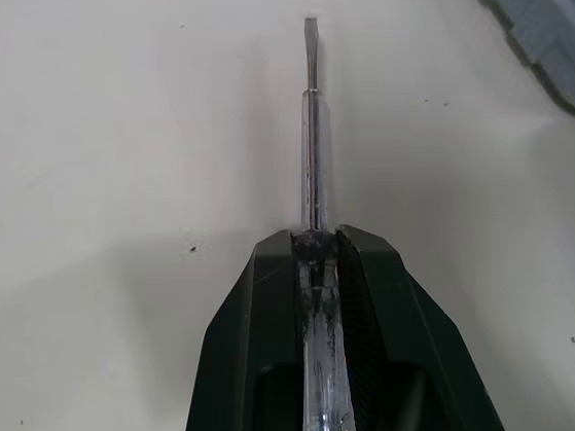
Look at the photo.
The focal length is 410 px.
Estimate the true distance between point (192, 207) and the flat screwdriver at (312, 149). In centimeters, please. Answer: 3.5
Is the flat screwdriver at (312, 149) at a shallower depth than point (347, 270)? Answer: no
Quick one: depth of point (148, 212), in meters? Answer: 0.103
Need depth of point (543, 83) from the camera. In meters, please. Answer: 0.128
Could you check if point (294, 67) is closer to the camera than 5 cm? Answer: no
